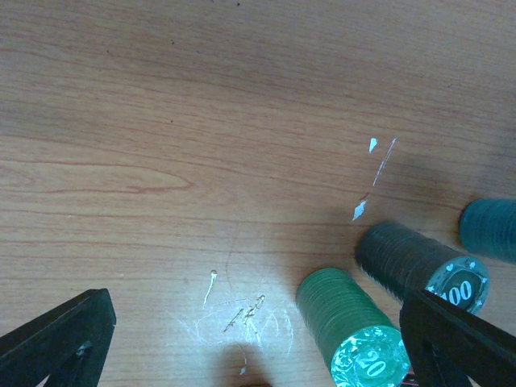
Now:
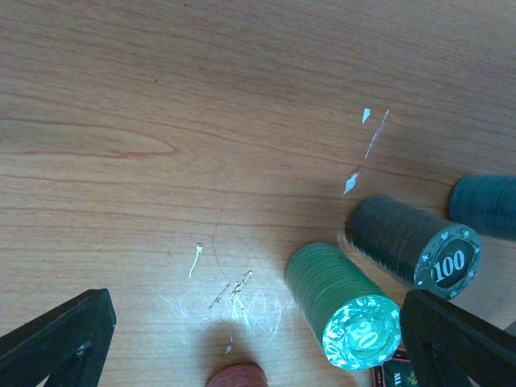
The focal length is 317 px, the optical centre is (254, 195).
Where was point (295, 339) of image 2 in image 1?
[307, 361]
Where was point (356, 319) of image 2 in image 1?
[364, 349]
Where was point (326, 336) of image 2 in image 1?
[335, 365]
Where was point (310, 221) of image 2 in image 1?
[320, 247]
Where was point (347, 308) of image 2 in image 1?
[354, 338]
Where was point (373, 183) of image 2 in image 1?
[382, 209]
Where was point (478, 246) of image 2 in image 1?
[485, 276]
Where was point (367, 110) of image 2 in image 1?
[373, 139]
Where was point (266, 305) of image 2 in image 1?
[278, 329]
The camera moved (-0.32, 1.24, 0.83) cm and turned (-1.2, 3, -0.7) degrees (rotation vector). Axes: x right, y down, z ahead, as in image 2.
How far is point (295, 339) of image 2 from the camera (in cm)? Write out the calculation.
Same point in image 1: (307, 361)
Lens distortion: small
Without the rotation = (307, 361) rotated by (1.2, -3, 0.7) degrees = (288, 352)
Disparity in y = 352 - 339 = 13 px
Pixels from centre = 352 - 195 = 157 px
Depth = (focal length × move down - pixels from centre × move ahead) / disparity = (317 × 1.24 - 157 × 0.83) / 13 = (393.08 - 130.31) / 13 = 262.77 / 13 = 20.2 cm
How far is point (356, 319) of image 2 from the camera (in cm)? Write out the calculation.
Same point in image 1: (364, 349)
Lens distortion: small
Without the rotation = (364, 349) rotated by (1.2, -3, 0.7) degrees = (343, 340)
Disparity in y = 340 - 319 = 21 px
Pixels from centre = 340 - 195 = 145 px
Depth = (focal length × move down - pixels from centre × move ahead) / disparity = (317 × 1.24 - 145 × 0.83) / 21 = (393.08 - 120.35) / 21 = 272.73 / 21 = 13.0 cm
